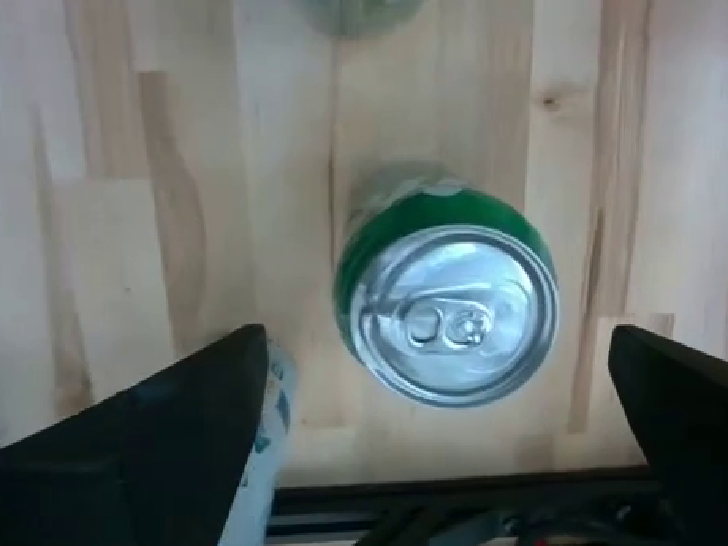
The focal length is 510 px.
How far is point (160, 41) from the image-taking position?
0.230 m

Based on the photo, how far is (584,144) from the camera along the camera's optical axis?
239 millimetres

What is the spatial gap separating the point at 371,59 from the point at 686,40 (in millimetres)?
148

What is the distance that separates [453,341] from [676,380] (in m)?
0.060

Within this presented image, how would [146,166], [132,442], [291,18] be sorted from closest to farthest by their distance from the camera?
1. [132,442]
2. [291,18]
3. [146,166]

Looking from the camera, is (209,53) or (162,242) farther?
(162,242)

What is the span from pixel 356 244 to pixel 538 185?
0.454ft

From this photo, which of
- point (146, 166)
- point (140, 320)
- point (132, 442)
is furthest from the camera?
point (140, 320)

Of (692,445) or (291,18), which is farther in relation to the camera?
(291,18)

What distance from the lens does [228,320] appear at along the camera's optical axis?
267 mm

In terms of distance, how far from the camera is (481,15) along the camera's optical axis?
0.224 meters

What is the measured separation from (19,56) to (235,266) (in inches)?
5.04

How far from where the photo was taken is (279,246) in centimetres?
25.6

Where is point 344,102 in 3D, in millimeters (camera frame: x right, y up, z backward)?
(-9, 79, -236)

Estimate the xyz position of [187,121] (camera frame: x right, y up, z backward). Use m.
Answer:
(-0.080, 0.070, -0.240)

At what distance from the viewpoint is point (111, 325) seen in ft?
0.887

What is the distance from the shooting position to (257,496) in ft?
0.607

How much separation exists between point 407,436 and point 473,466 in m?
0.045

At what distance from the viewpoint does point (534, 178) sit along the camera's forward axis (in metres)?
0.244

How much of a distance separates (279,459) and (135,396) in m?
0.153

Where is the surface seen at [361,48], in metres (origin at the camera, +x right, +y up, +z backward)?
(-0.001, 0.101, -0.229)

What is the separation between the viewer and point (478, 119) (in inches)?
9.33
